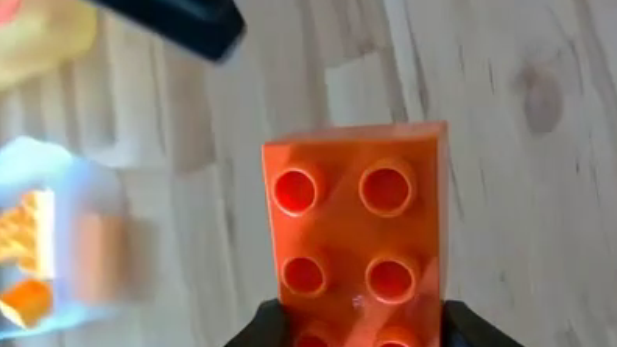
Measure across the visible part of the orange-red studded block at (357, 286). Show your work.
Physical size ≈ 2.9 cm
Edges: (279, 286), (441, 286)
Apparent size = 441 − 279 = 162 px
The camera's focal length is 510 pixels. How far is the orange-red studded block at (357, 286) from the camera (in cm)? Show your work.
Depth = focal length × physical size ÷ apparent size = 510 × 2.9 ÷ 162 = 9.1 cm
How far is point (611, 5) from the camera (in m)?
0.228
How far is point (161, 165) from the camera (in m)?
0.362
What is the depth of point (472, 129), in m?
0.256
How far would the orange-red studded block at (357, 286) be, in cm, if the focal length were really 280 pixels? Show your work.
Depth = focal length × physical size ÷ apparent size = 280 × 2.9 ÷ 162 = 5.0 cm
